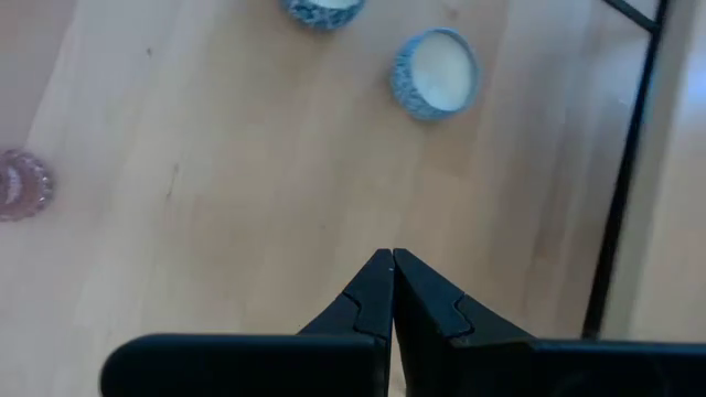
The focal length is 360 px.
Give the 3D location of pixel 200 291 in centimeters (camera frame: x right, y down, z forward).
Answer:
(-10.0, 5.7, 22.7)

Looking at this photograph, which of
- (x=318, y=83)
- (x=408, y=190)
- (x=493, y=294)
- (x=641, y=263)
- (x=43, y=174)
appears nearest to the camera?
(x=641, y=263)

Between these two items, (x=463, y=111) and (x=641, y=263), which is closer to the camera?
(x=641, y=263)

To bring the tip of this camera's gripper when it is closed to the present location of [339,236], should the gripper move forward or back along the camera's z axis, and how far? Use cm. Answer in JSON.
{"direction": "forward", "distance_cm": 15.0}

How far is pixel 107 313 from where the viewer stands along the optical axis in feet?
0.684

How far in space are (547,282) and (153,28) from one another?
0.375 m

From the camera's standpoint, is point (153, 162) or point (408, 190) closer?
point (153, 162)

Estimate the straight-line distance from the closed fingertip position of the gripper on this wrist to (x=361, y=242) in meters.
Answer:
0.157

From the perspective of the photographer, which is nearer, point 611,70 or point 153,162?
point 153,162

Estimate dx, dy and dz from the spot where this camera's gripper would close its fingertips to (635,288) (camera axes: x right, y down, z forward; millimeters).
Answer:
(116, 20, 49)

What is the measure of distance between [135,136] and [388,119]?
17.0cm

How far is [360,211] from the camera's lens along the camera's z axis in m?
0.265

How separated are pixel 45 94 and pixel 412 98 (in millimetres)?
218

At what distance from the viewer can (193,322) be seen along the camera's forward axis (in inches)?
8.89

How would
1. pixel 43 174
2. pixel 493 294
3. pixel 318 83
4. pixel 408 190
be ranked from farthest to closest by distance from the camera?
pixel 493 294, pixel 408 190, pixel 318 83, pixel 43 174

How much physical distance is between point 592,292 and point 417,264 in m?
0.357

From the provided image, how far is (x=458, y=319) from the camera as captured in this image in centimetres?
6.4

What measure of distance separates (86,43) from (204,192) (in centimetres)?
10.5

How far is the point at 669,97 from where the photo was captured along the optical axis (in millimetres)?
168

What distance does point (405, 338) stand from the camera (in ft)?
0.276

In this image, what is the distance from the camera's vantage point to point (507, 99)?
313mm

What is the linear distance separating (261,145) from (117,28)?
105 millimetres

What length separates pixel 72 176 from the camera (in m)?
0.201

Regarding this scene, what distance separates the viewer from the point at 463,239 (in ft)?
0.983

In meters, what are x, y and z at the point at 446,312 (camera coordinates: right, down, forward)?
(0.017, 0.020, 0.066)

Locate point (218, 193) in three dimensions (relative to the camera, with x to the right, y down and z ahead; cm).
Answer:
(-8.8, -0.6, 23.0)

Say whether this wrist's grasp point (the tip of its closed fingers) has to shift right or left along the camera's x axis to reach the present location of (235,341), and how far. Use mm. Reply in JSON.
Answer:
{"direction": "left", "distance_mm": 22}
